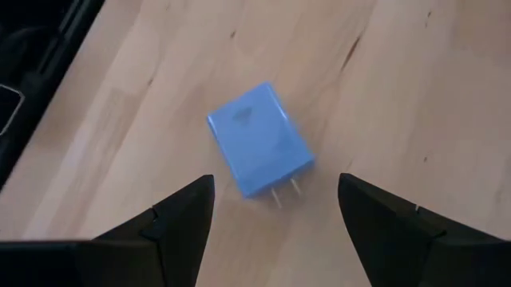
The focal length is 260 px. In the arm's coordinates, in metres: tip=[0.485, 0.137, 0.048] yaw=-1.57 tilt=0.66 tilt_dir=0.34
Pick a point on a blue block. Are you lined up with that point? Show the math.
Blue block: pixel (267, 152)
Where the gripper would land, going straight down: (293, 195)
Gap right in the picture ≈ -0.011 m
Gap up in the picture ≈ 0.022 m
Picture right, in the arm's axes = (cos(yaw), sin(yaw)) = (cos(-1.57), sin(-1.57)) = (0.001, -1.000)
Picture up, in the arm's axes = (-sin(yaw), cos(yaw)) = (1.000, 0.001)
Move = gap right × picture right + gap up × picture up = -0.011 × (0.001, -1.000) + 0.022 × (1.000, 0.001) = (0.022, 0.011) m
Target = tip + move = (0.485, 0.137) + (0.022, 0.011) = (0.507, 0.148) m
Distance to move = √(0.022² + 0.011²) = 0.025 m
Lined up (within 0.02 m)? 0.025 ≥ 0.02, so no
